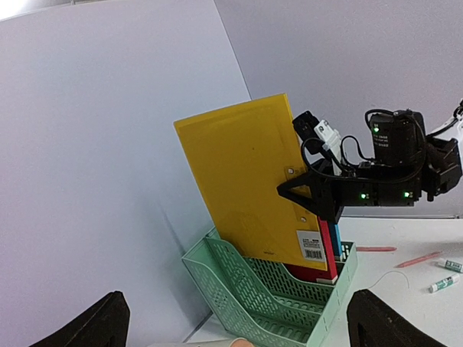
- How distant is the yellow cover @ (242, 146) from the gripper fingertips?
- 12.8 inches
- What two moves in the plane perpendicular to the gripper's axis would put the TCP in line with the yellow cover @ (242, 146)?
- 0.2 inches right, 1.6 inches down
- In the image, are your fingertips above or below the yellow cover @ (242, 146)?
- below
